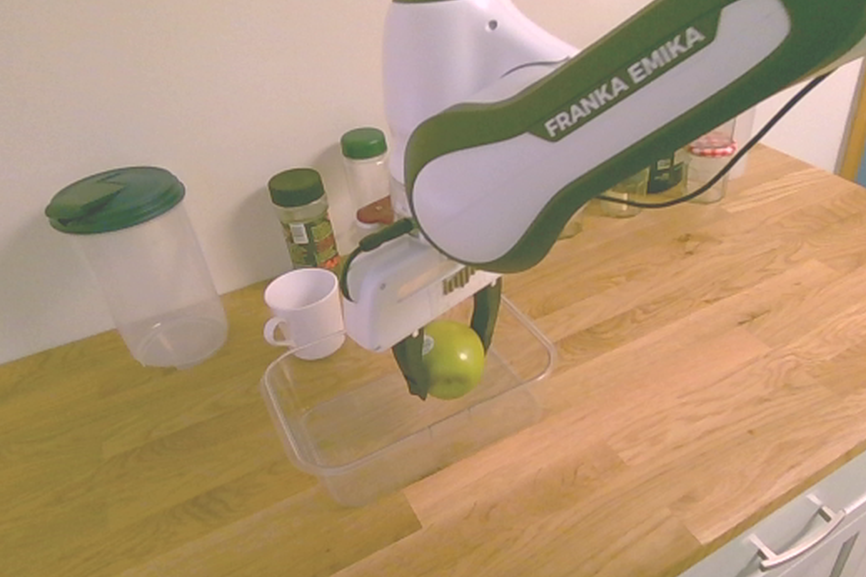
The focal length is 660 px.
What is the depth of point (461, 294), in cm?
56.5
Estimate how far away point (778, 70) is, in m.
0.273
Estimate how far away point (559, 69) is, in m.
0.406
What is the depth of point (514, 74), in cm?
41.9
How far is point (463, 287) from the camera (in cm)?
56.2
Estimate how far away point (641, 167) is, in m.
0.316
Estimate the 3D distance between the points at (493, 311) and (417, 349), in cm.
9.5
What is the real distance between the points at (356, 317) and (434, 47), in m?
0.207
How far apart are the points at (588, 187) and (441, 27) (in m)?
0.158
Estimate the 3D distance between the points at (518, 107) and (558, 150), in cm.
2.9
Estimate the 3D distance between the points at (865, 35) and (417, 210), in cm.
23.0
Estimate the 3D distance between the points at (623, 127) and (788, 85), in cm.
7.4
